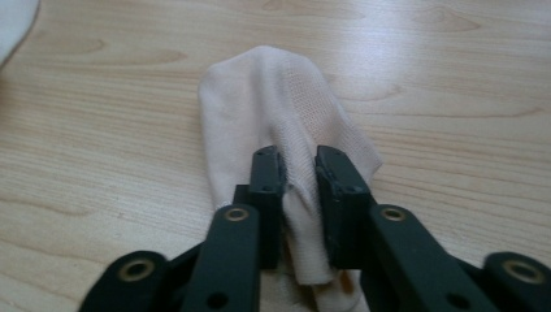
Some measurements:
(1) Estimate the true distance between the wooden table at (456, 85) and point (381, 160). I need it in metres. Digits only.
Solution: 0.070
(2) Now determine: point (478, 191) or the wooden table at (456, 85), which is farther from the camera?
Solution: wooden table at (456, 85)
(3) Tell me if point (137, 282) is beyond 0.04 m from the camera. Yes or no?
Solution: yes
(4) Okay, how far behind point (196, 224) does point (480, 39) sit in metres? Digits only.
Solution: 0.051
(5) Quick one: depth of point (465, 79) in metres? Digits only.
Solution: 0.143
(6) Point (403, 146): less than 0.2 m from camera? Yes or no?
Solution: yes
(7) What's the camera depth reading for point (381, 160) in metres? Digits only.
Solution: 0.110
